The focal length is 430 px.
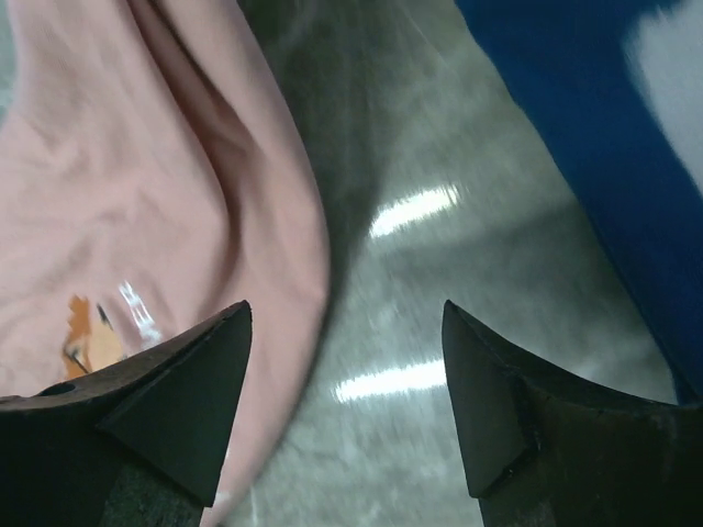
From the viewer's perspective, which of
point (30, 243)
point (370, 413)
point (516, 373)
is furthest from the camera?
point (30, 243)

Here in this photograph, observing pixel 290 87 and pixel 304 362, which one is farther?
pixel 304 362

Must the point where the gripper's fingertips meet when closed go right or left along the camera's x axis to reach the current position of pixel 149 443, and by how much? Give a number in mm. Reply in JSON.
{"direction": "left", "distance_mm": 34}

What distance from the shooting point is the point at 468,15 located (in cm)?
12.4

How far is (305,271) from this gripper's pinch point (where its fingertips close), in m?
0.048

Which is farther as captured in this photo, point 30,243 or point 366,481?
point 30,243

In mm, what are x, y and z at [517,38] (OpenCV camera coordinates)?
(45, -63, 121)

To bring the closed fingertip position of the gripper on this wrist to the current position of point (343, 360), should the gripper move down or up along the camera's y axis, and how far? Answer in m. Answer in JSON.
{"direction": "down", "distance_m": 0.028}

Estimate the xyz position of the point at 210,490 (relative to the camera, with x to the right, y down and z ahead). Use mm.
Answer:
(-38, 59, 110)

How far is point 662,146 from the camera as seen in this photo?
0.111m

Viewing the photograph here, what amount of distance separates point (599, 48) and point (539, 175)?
45 millimetres

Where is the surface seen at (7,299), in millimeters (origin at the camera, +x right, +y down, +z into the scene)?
(-293, 31, 354)

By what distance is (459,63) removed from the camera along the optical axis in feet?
0.506

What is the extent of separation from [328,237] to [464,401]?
10.1 centimetres

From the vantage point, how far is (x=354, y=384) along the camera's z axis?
0.204m

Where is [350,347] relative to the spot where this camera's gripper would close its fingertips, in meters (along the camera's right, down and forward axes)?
(0.001, 0.021, 0.052)

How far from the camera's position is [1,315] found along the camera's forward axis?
0.367m

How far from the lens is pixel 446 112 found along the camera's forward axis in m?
0.160

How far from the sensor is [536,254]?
0.155 m

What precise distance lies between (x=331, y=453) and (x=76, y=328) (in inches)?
8.36

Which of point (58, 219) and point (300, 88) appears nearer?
point (300, 88)

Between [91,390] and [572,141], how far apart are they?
0.132 meters

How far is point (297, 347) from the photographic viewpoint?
20.9cm

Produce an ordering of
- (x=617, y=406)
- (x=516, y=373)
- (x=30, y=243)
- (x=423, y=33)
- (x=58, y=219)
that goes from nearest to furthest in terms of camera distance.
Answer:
(x=617, y=406)
(x=516, y=373)
(x=423, y=33)
(x=58, y=219)
(x=30, y=243)

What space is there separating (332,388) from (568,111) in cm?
15.6

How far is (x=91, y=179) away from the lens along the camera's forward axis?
0.823 ft
